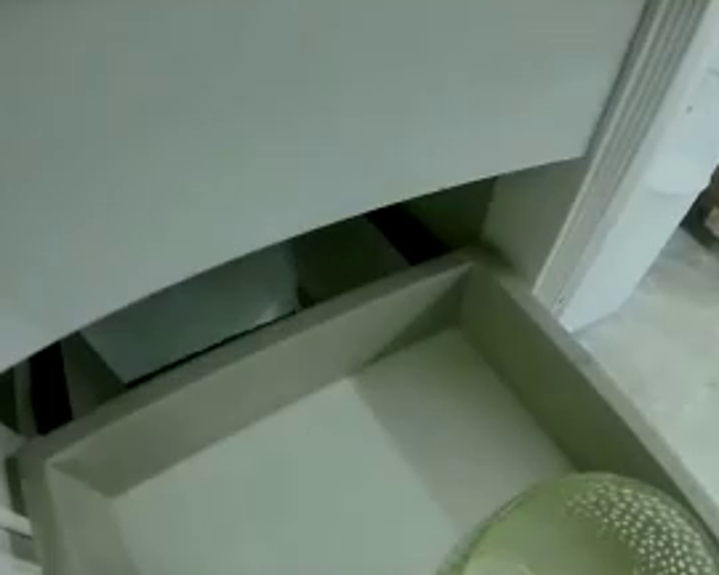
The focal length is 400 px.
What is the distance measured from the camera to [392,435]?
213 millimetres

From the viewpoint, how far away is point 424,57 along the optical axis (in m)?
0.106

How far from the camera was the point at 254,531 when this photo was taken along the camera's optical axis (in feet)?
0.588

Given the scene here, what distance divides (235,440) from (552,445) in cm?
18.6

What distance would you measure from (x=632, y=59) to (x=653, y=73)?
1.8 cm

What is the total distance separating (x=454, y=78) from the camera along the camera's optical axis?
11.4 centimetres

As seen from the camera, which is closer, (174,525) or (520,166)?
(520,166)

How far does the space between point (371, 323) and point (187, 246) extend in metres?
0.124

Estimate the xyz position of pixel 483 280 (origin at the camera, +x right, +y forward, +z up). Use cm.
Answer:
(7.2, 23.0, 0.6)

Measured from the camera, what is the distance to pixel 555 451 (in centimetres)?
20.5

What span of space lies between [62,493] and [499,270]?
24.9cm

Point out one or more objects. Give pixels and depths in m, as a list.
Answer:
- white drawer (291, 488): 0.194 m

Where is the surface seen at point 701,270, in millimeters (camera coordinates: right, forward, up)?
(1169, 1122, 127)

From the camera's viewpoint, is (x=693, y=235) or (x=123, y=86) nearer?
(x=123, y=86)

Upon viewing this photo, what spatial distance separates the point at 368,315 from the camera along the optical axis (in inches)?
8.29

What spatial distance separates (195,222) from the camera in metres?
0.104

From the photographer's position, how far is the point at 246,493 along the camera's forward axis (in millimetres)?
191

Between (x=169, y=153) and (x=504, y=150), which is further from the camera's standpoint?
(x=504, y=150)
